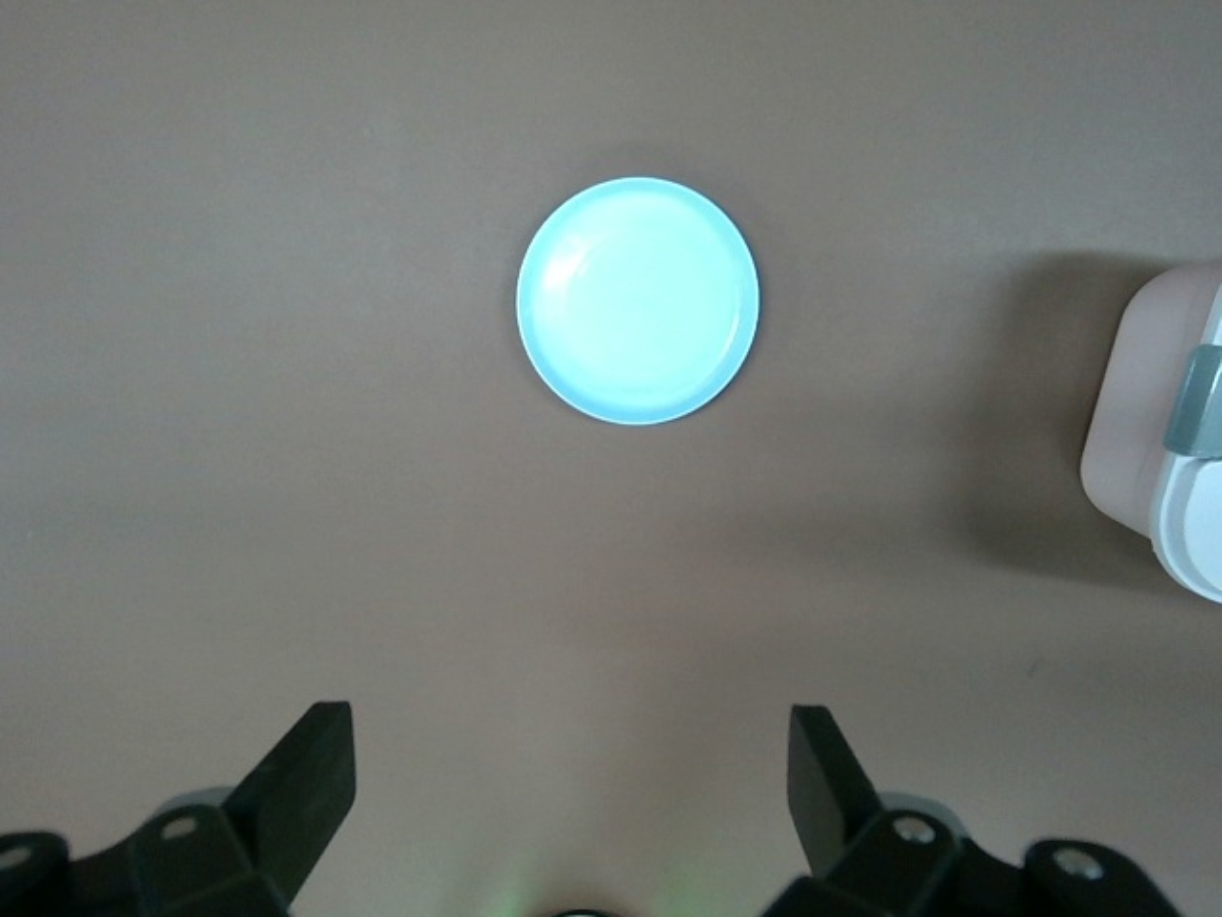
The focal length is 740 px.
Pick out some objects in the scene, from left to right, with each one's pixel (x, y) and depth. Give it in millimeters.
1. light blue plate: [638, 298], 573 mm
2. white plastic food container: [1152, 463], 472 mm

